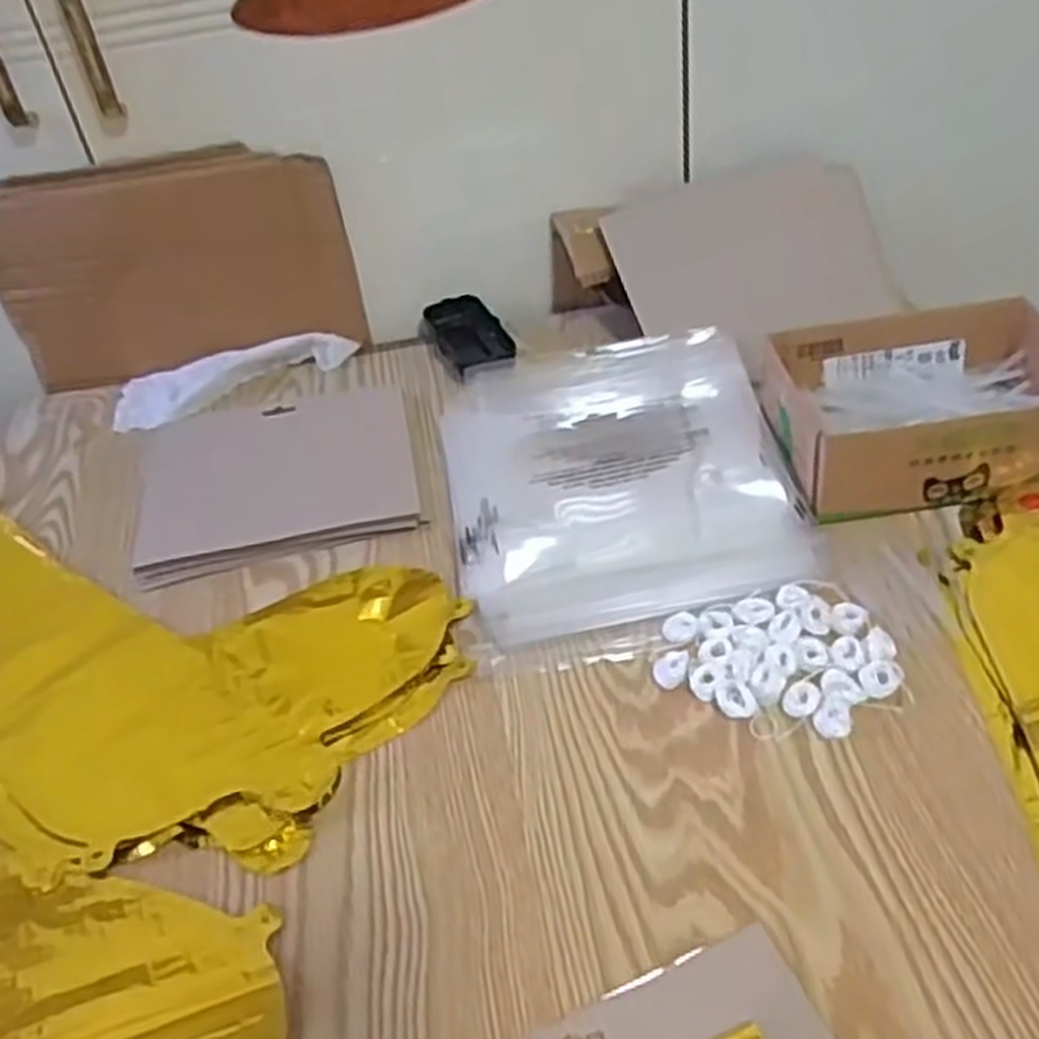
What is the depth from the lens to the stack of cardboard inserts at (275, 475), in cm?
73.1
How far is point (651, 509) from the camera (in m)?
0.658
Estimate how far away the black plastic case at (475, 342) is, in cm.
82.4
